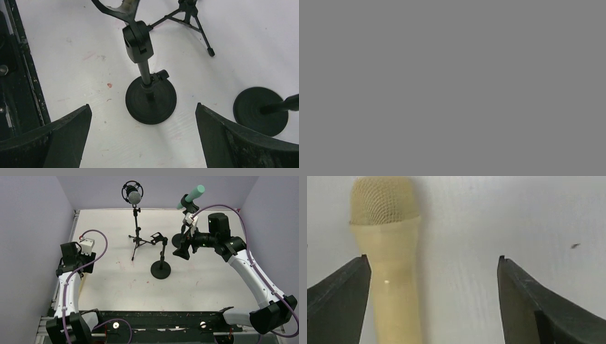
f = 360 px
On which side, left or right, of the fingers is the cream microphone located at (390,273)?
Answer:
Left.
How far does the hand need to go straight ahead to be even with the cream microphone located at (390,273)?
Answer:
About 44 mm.
